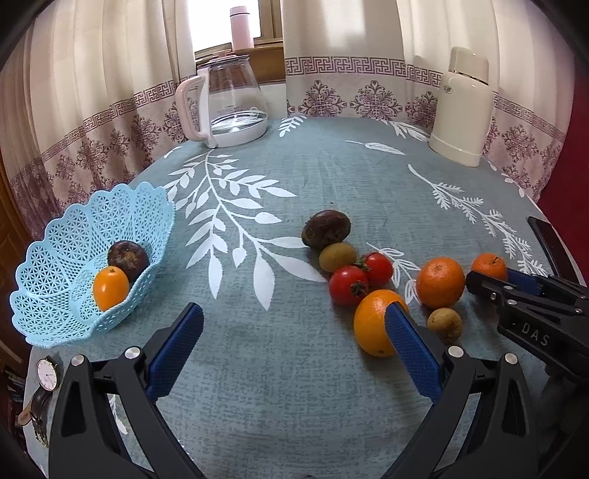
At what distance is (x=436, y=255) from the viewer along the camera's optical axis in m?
0.186

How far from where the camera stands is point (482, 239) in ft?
0.633

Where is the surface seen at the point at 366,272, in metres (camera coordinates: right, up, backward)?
(0.053, -0.023, -0.157)

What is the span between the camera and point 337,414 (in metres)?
0.101

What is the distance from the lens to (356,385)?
4.47 inches

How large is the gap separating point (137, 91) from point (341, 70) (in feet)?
2.006

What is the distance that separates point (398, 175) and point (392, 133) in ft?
0.711

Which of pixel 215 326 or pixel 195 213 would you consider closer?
pixel 215 326

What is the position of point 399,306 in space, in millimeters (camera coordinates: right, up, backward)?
(53, -32, -101)

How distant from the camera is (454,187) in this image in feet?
0.883

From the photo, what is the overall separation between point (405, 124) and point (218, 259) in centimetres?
55.3

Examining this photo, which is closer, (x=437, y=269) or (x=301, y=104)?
(x=437, y=269)

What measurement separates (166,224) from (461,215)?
332 mm

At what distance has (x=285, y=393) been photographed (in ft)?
0.374

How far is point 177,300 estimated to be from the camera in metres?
0.167

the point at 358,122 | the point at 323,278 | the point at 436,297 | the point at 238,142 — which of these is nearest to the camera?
the point at 436,297

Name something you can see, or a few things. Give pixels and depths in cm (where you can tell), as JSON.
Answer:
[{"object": "blue lattice basket", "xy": [55, 258]}, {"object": "dark fruit", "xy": [128, 256], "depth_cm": 17.1}]

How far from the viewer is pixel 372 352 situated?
0.376 feet
